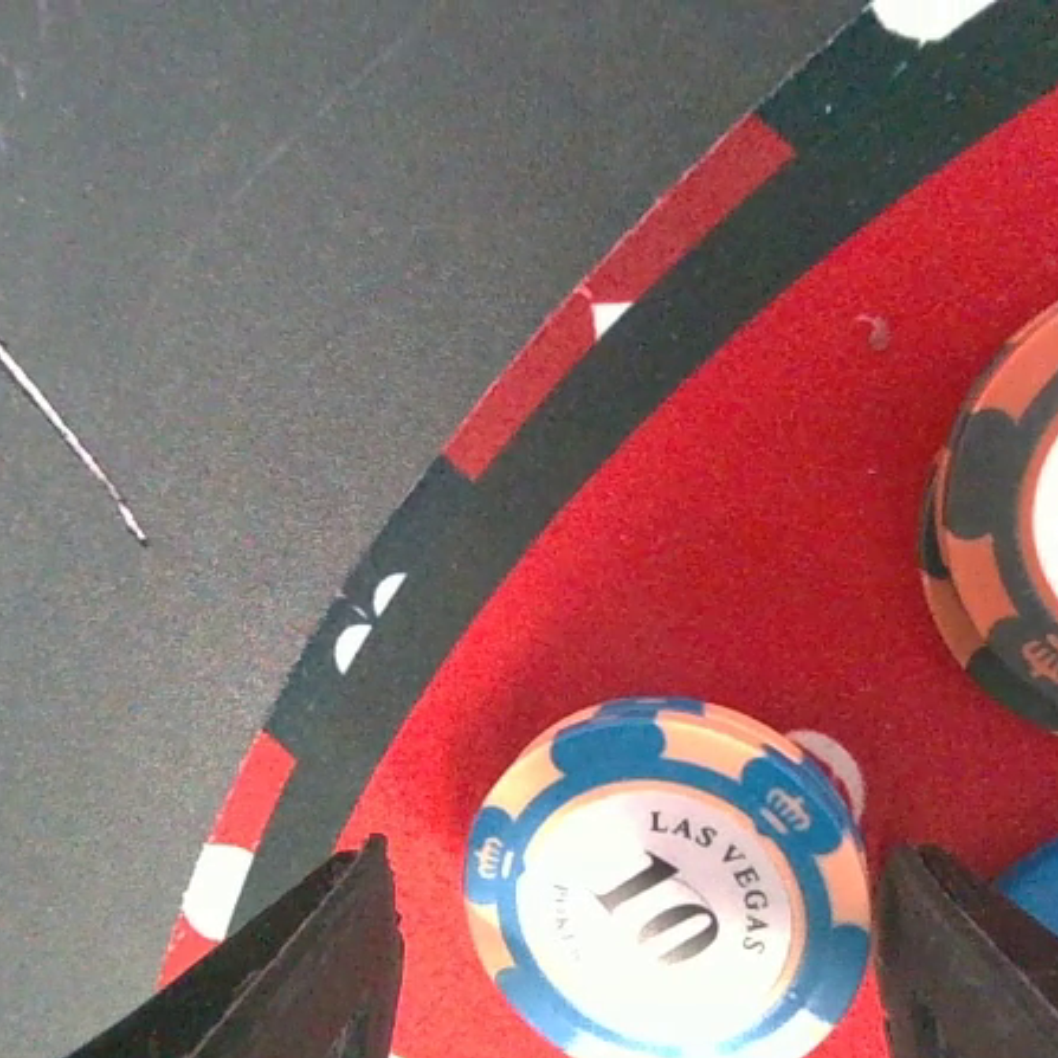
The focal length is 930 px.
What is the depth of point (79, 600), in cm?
11.3
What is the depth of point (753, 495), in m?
0.09
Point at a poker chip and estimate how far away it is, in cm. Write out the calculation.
Position in the image: (671, 888)
Opposite edges: (465, 893), (869, 893)
Size in the image = 869 - 465 = 404 px
Physical size: about 4.0 cm
Depth = focal length * physical size / size in the image = 930 * 4.0 / 404 = 9.2 cm
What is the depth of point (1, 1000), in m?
0.13
